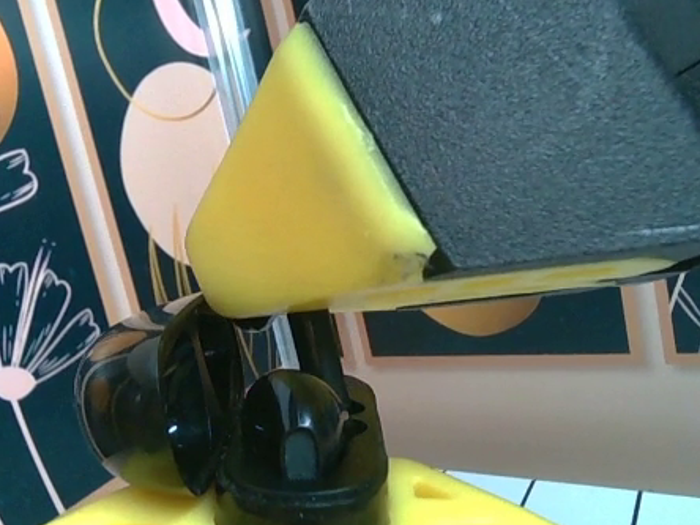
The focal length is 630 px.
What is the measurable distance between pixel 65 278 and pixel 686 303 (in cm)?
60.5

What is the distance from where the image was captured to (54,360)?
56.6 cm

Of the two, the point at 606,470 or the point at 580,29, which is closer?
the point at 580,29

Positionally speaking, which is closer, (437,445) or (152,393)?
(152,393)

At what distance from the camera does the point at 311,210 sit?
76 mm

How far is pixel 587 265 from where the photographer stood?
0.230 ft

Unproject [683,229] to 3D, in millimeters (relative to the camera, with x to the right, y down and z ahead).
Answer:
(34, -3, 66)

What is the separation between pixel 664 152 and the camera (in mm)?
67

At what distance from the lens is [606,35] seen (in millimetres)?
69

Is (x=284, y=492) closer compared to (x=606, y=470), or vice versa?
(x=284, y=492)

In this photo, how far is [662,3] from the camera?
0.243ft

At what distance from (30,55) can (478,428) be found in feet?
2.110

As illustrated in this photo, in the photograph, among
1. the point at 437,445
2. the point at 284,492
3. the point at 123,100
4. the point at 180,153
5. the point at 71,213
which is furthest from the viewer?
the point at 437,445

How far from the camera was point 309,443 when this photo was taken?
0.223 ft

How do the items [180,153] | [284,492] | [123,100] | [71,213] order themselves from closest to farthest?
1. [284,492]
2. [71,213]
3. [123,100]
4. [180,153]

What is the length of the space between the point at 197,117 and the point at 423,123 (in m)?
0.740

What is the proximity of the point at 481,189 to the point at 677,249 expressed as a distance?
0.071 ft

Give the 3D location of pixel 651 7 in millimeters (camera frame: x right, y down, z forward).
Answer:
(34, -29, 74)

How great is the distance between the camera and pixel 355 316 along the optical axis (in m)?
0.827

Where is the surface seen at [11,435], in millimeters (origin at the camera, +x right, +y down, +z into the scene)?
(-299, 153, 524)

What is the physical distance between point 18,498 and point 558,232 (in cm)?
59.2

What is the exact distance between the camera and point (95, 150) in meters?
0.627

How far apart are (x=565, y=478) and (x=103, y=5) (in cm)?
73.7
